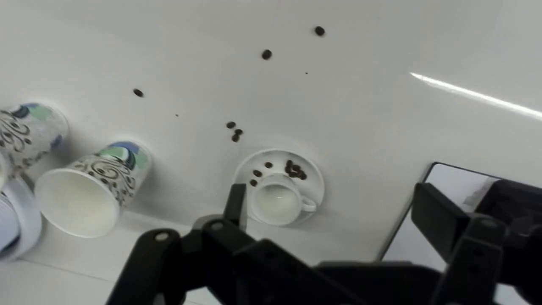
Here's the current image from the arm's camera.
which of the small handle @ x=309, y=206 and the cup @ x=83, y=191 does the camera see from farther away The small handle.
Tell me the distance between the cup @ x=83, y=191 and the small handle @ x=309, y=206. 10.8 inches.
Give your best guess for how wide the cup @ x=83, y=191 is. 3.3 inches.
